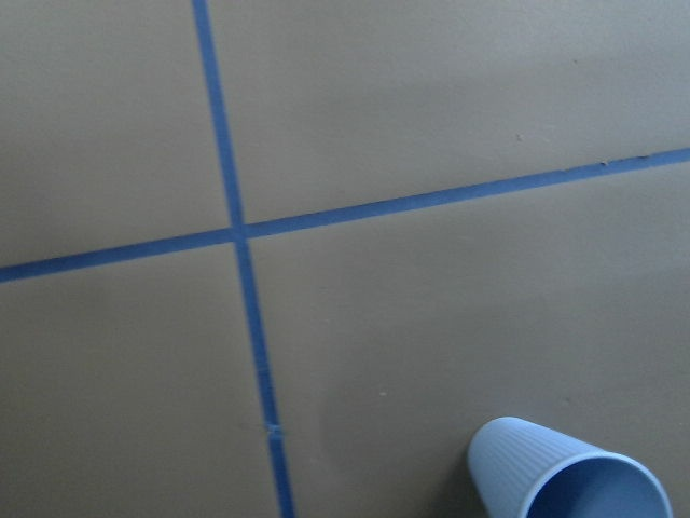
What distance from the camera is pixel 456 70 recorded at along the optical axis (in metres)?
0.354

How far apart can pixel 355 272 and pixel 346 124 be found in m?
0.102

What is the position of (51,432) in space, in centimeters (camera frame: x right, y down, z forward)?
(-18.8, 10.9, 32.0)

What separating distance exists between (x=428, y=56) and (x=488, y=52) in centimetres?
4.4

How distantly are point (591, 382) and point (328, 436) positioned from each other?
19.3 cm

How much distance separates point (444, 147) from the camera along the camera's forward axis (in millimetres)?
352

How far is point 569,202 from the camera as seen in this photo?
14.24 inches

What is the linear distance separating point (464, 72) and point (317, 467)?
0.291m

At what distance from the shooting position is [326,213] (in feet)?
1.122

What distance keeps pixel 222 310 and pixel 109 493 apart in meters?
0.138

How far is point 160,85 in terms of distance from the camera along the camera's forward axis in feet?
1.088

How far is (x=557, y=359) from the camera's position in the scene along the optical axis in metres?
0.358

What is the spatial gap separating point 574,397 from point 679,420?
3.38 inches

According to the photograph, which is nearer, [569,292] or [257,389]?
[257,389]

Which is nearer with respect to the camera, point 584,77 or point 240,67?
point 240,67

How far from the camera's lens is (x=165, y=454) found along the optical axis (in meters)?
0.327

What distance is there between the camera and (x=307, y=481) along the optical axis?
33.7 centimetres

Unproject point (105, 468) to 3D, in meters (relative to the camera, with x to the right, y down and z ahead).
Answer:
(-0.155, 0.134, 0.323)

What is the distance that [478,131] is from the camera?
1.165 feet

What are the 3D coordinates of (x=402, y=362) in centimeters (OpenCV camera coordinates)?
(3.9, 6.9, 34.6)
